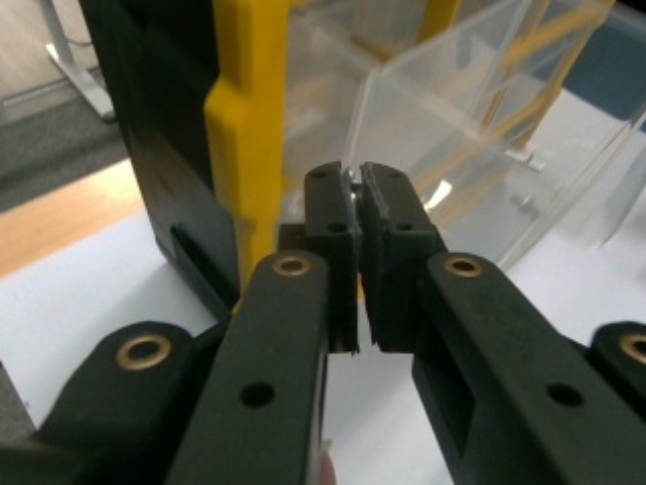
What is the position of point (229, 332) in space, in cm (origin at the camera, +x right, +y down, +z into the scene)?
(-1.4, 1.3, 6.4)

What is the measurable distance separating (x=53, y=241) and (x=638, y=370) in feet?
1.676

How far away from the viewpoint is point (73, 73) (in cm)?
161.4

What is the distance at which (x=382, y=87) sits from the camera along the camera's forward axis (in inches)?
5.43

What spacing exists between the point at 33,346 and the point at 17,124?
58.06 inches

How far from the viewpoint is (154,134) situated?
0.240m

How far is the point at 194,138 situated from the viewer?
0.197 m

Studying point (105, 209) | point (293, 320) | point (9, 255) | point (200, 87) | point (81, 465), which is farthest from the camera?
point (105, 209)

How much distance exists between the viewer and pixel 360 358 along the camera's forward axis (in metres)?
0.385

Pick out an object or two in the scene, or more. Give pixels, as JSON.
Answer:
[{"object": "drawer", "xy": [505, 122]}, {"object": "tiny bright glint", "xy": [350, 176]}]

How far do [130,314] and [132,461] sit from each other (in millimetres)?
372

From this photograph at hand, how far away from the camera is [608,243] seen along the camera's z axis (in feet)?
1.646

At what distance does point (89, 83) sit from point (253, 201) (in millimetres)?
1719

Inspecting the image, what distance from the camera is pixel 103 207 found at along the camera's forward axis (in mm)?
491

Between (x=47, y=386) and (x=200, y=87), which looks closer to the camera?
(x=200, y=87)

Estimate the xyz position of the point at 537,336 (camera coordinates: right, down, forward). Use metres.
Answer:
(0.031, 0.014, 0.063)

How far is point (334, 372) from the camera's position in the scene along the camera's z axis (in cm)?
37.4

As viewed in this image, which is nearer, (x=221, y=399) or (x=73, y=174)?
(x=221, y=399)
